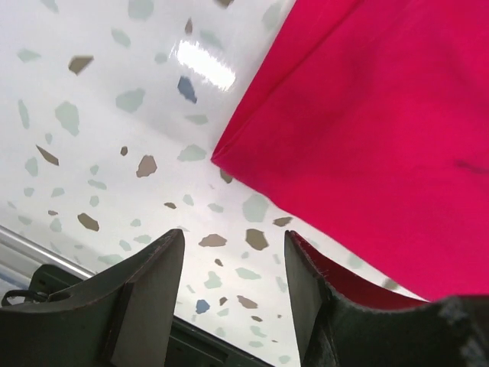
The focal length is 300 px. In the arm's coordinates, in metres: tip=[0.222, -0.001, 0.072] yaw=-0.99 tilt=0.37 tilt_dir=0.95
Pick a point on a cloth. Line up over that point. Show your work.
Cloth: at (359, 125)
Where the gripper would land: (247, 183)
Error right in the picture: about 0.063 m
Error up in the picture: about 0.042 m
Picture right, in the arm's axes = (cos(yaw), sin(yaw)) = (cos(-0.99), sin(-0.99)) = (0.549, -0.836)
Picture up, in the arm's axes = (-sin(yaw), cos(yaw)) = (0.836, 0.549)
Move = error right * picture right + error up * picture up = 0.063 * (0.549, -0.836) + 0.042 * (0.836, 0.549) = (0.070, -0.030) m
Target = tip + move = (0.222, -0.001) + (0.070, -0.030) = (0.292, -0.031) m
Length of the move = sqrt(0.070^2 + (-0.030)^2) = 0.076 m
Lined up before moving (within 0.02 m)? 0.076 >= 0.02, so no
